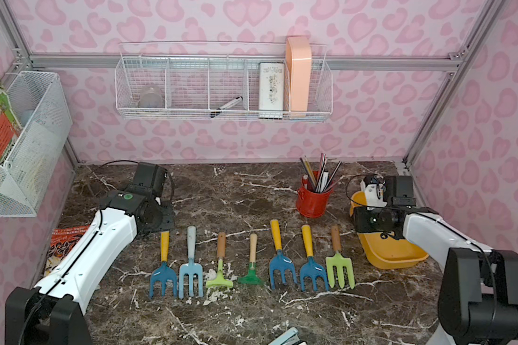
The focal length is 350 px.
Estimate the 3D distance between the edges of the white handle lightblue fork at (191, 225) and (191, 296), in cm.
20.7
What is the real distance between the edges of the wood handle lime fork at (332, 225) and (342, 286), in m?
0.176
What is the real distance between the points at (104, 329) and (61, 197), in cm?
52.5
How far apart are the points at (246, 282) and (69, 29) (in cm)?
81.3
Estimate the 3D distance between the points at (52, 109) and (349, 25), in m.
0.826
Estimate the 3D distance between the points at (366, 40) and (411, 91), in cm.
24.4
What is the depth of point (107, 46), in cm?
95.5
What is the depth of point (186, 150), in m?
1.236
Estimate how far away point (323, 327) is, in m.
0.870
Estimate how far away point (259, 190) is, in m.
1.156
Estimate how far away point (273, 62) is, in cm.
95.1
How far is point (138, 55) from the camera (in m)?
0.945
